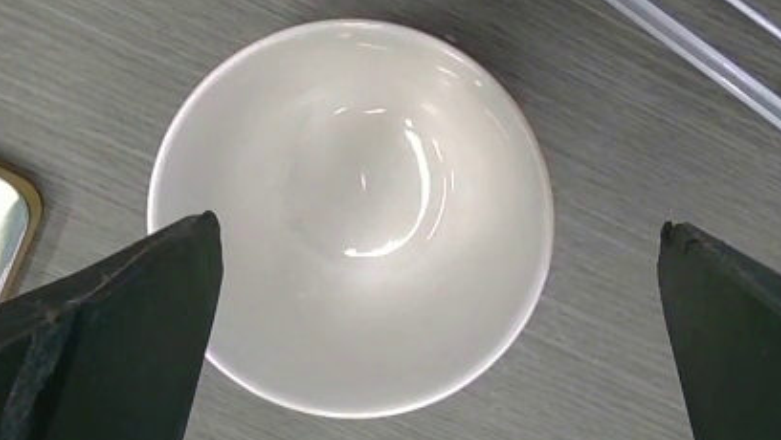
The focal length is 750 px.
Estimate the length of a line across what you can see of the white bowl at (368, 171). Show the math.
Actual size: about 11.4 cm
Edges: (275, 36), (440, 398)
Apparent size = sqrt((440 - 275)^2 + (398 - 36)^2) = 398 px
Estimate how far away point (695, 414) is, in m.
0.128
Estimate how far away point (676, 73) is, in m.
0.273
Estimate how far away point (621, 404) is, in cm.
28.9
